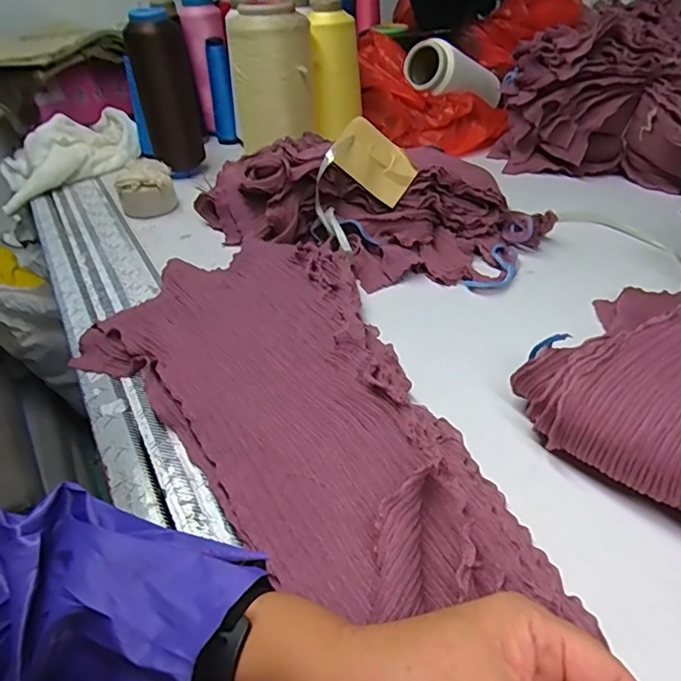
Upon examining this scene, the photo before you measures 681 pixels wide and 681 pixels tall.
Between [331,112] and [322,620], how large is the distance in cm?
77.7

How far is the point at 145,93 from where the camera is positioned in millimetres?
809

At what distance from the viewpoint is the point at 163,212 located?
0.76m

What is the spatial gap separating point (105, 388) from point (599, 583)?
0.40m

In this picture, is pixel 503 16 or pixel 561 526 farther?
pixel 503 16

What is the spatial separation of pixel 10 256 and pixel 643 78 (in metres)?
1.25

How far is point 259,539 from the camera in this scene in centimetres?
31.4

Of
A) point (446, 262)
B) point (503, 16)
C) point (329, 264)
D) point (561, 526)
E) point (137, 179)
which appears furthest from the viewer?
point (503, 16)

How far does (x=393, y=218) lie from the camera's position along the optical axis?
596mm

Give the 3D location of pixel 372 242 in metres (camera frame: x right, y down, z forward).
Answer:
(0.035, -0.109, 0.587)

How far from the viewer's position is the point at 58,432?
1.29 metres

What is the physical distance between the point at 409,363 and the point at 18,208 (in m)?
0.71

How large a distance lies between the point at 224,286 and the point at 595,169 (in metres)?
0.60

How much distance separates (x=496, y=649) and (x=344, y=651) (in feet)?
0.19

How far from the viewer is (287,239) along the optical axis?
0.62 meters

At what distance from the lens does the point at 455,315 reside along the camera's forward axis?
525 mm

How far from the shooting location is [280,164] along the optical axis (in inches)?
23.39

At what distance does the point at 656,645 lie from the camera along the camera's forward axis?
27.6 centimetres

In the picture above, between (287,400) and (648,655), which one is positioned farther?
(287,400)

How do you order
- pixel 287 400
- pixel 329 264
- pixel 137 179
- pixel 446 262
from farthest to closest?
pixel 137 179 > pixel 446 262 > pixel 329 264 > pixel 287 400

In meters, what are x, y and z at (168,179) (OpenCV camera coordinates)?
(-0.245, -0.228, 0.751)

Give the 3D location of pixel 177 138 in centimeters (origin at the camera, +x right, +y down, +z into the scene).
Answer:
(-25.9, -32.0, 83.7)

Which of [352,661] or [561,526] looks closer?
[352,661]
